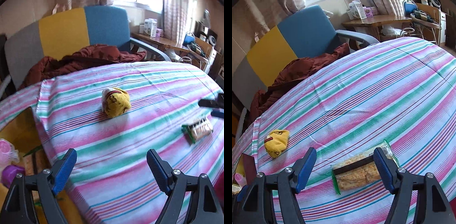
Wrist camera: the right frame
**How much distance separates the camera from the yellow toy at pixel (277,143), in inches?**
~8.3 inches

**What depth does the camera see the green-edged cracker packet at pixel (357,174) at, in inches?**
~5.4 inches

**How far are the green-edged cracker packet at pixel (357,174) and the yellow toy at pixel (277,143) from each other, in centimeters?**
~19.7 centimeters

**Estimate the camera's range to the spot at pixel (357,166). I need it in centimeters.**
~14.4 centimeters

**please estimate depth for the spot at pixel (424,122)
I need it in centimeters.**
~15.7 centimeters

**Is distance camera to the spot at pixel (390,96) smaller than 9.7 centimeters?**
No

